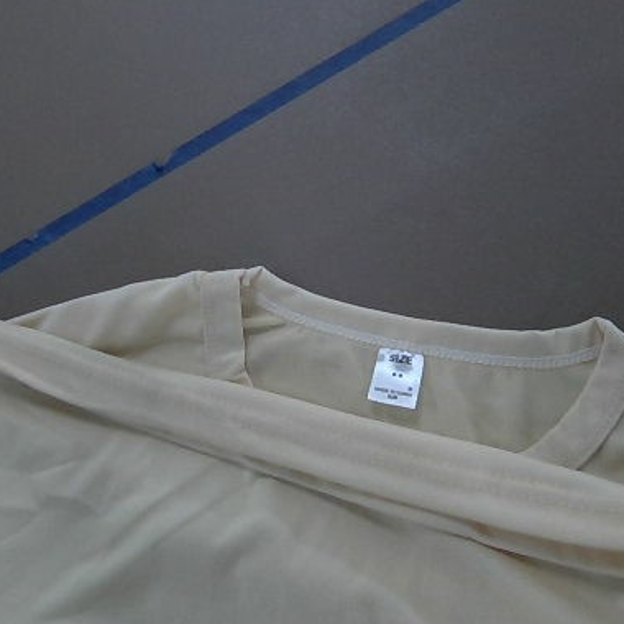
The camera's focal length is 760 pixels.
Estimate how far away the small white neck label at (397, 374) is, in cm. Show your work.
Physical size: about 2.4 cm
Edges: (391, 404), (402, 351)
Size in pixels = sqrt((402 - 391)^2 + (404 - 351)^2) = 54 px
Depth = focal length * physical size / size in pixels = 760 * 2.4 / 54 = 33.8 cm
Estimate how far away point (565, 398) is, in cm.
31.6
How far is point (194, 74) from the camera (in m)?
0.392
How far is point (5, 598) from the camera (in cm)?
32.3
